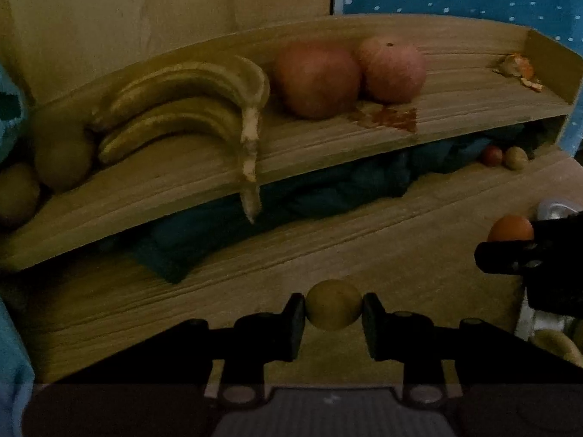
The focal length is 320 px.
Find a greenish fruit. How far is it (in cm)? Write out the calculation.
Location: (332, 304)
Opposite edges: (334, 279), (334, 331)
Size in the image = 331 − 279 = 52 px
True size ≈ 2.6 cm
Distance = focal length × true size ÷ size in the image = 320 × 2.6 ÷ 52 = 16.0 cm
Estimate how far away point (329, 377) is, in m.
0.192
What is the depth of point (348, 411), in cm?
5.4
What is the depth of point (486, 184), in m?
0.310
